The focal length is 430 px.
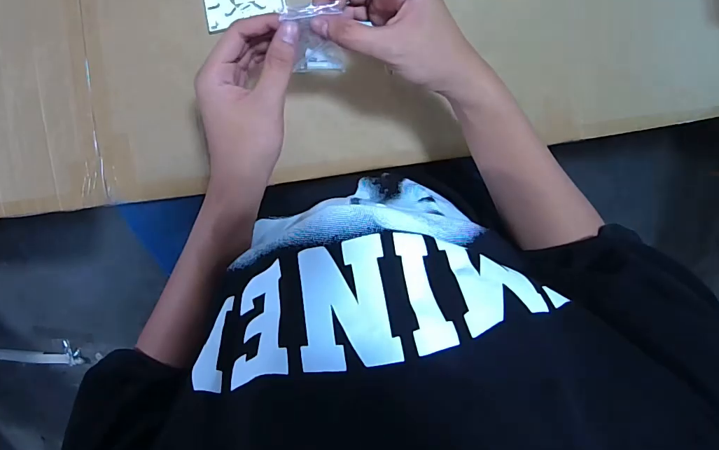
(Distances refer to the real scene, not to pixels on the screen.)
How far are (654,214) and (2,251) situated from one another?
2.341 metres

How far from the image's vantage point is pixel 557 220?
14.56 inches

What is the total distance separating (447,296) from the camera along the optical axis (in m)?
0.271

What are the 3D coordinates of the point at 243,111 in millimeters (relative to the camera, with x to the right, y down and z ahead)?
(-83, -82, 296)

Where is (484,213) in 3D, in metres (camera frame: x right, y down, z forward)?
(0.138, -0.010, 0.461)

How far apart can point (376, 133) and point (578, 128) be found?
0.918ft

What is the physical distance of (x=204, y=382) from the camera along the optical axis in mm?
255

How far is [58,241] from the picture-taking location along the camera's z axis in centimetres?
116.1

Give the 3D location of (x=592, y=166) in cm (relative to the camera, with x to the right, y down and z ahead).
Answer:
(96.4, -19.9, 157.0)

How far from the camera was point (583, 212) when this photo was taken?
372 mm

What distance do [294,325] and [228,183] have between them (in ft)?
0.417

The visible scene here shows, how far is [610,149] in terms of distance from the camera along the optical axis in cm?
151.1

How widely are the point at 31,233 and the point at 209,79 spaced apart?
4.267 feet

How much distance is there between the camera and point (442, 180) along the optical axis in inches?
20.06

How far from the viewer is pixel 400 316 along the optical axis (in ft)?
0.867

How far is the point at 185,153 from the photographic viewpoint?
1.513 feet

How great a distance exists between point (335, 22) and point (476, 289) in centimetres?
20.8
